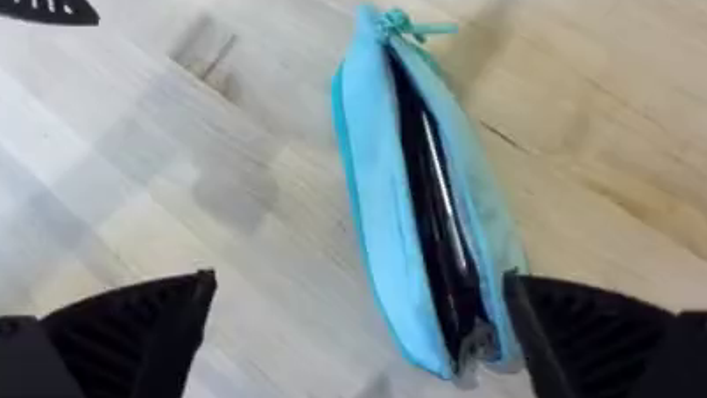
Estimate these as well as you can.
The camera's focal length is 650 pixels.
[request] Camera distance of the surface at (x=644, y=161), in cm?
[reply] 41
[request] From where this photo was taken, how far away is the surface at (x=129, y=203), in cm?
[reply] 47
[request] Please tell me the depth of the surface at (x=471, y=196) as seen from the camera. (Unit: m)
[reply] 0.34
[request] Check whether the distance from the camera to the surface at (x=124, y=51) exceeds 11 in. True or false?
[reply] True
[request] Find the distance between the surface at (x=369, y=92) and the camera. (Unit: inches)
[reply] 15
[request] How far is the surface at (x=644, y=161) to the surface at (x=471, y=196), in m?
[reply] 0.14
